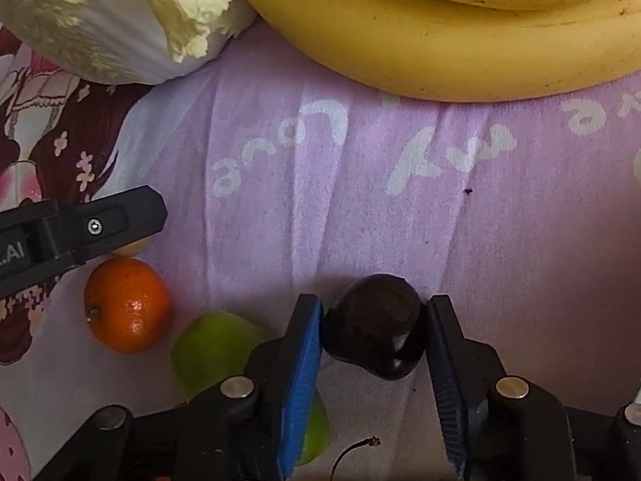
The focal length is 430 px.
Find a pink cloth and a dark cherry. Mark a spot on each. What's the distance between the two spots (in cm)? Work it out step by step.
Pink cloth: pixel (564, 219), depth ~ 12.3 cm
Dark cherry: pixel (374, 330), depth ~ 11.2 cm
Difference across the image ~ 6.6 cm
Depth difference = 12.3 - 11.2 = 1.1 cm
Straight-line distance = sqrt(difference across the image**2 + depth difference**2) = sqrt(6.6**2 + 1.1**2) = 6.7 cm
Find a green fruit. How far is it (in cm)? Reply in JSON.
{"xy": [214, 349], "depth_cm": 11.7}
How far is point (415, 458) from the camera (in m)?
0.12
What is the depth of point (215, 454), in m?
0.06
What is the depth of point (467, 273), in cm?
12.7
